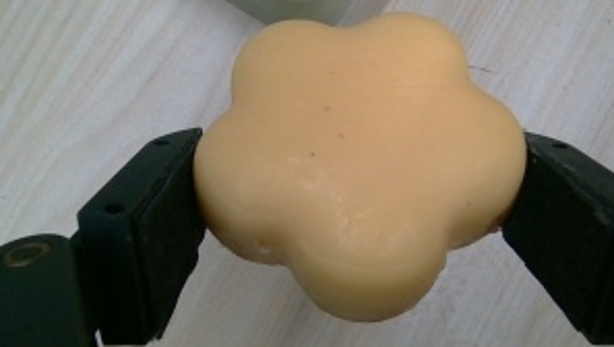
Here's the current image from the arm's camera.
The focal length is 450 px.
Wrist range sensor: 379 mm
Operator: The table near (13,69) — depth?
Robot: 0.19 m.
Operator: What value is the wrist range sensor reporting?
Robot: 379 mm
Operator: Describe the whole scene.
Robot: A smooth, pale orange-yellow object shaped like a five-lobed flower is held between two dark gripper jaws. Below it is a pale surface with a wood-grain pattern. Part of a greenish-grey object shows at the top edge.
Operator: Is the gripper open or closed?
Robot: Closed on an object
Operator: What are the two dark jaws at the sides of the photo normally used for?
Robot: Gripping and holding objects
